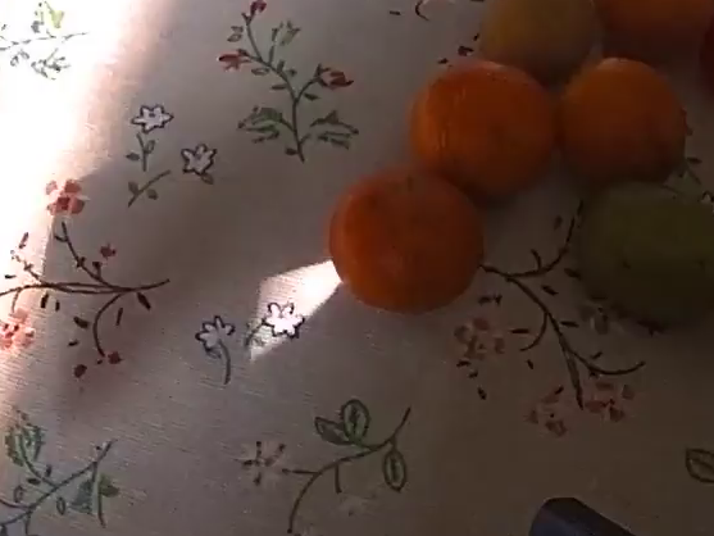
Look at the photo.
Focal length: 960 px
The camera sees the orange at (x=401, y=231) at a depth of 7 in.
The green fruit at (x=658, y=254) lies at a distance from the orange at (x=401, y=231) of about 2 in.
